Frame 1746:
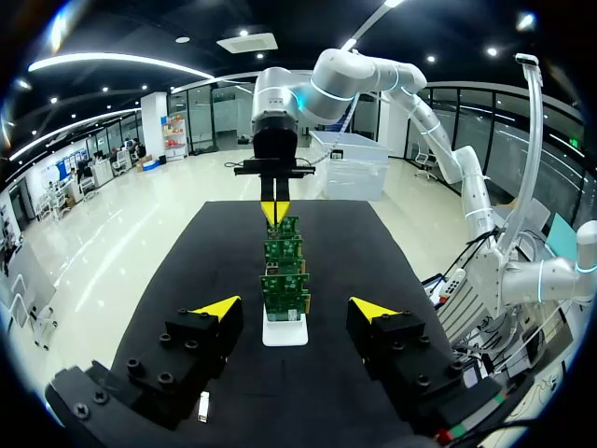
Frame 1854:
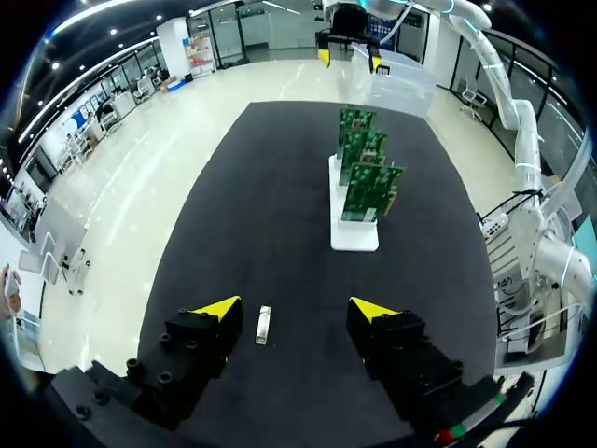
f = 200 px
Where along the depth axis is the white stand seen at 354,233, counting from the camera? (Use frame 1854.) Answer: 0.32 m
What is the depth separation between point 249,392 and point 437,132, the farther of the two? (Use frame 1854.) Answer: 1.82 m
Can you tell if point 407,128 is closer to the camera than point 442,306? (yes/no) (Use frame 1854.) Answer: no
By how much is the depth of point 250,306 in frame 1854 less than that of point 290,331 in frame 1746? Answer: 0.05 m
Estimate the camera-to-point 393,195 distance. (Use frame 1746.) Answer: 3.05 m
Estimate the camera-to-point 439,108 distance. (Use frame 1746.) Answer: 3.49 m
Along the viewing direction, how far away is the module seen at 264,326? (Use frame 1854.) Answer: 0.25 m
